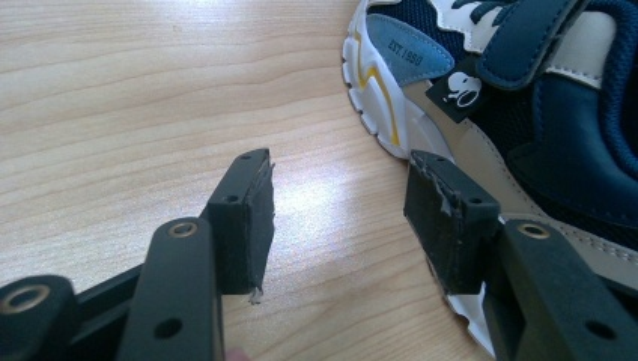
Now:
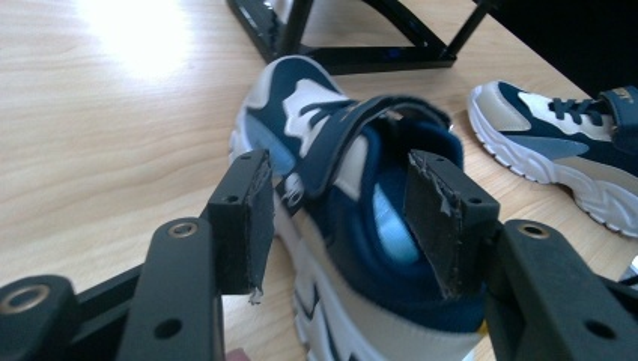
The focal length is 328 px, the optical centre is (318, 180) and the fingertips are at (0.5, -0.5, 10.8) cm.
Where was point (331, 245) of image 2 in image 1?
[526, 156]
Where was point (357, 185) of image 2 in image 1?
[596, 71]
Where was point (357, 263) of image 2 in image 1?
[576, 175]
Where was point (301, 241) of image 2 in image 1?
[453, 160]
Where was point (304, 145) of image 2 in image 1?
[468, 39]
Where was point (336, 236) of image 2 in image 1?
[541, 142]
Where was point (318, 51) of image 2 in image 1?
out of view
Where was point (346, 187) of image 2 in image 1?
[572, 75]
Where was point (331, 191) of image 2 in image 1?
[536, 84]
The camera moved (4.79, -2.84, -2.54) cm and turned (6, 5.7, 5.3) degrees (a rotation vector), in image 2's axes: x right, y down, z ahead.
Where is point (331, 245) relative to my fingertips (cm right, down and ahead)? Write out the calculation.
In image 1: (526, 156)
Lens distortion: small
Without the rotation = (526, 156) rotated by (-6, -5.7, -5.3) degrees = (481, 174)
Shift in x = 481 - 331 = 150 px
Pixels from centre = 481 - 318 = 163 px
Depth = (focal length * move right - pixels from centre * move ahead) / shift = (328 * 4.79 - 163 * (-2.54)) / 150 = (1571.12 - (-414.02)) / 150 = 1985.14 / 150 = 13.2 cm
Right of the camera = (x - centre x) * depth / focal length = (331 - 318) * 13.2 / 328 = 0.5 cm
Down from the camera = (y - centre y) * depth / focal length = (245 - 180) * 13.2 / 328 = 2.6 cm
From the fingertips = (right, down, depth) - fingertips = (0.5, 2.6, 13.2) - (0.5, -0.5, 10.8) = (0.0, 3.1, 2.4) cm
Between the fingers? no
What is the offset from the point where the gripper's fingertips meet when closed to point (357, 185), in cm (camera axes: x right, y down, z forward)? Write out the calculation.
In image 1: (596, 71)
Lens distortion: small
Without the rotation = (596, 71) rotated by (-6, -5.7, -5.3) degrees = (529, 93)
Shift in x = 529 - 357 = 172 px
Pixels from centre = 529 - 318 = 211 px
Depth = (focal length * move right - pixels from centre * move ahead) / shift = (328 * 4.79 - 211 * (-2.54)) / 172 = (1571.12 - (-535.94)) / 172 = 2107.06 / 172 = 12.3 cm
Right of the camera = (x - centre x) * depth / focal length = (357 - 318) * 12.3 / 328 = 1.5 cm
Down from the camera = (y - centre y) * depth / focal length = (185 - 180) * 12.3 / 328 = 0.2 cm
From the fingertips = (right, down, depth) - fingertips = (1.5, 0.2, 12.3) - (0.5, -0.5, 10.8) = (1.0, 0.7, 1.5) cm
Between the fingers? maybe
